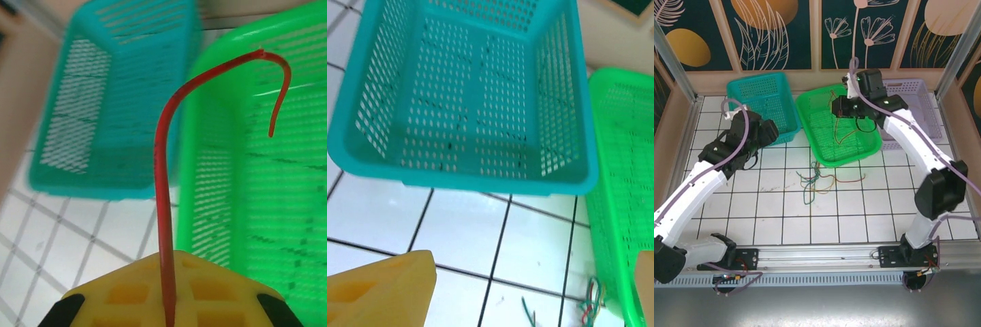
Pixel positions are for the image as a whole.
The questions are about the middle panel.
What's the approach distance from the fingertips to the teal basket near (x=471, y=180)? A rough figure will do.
15 centimeters

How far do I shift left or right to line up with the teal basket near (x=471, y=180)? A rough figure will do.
6 centimeters left

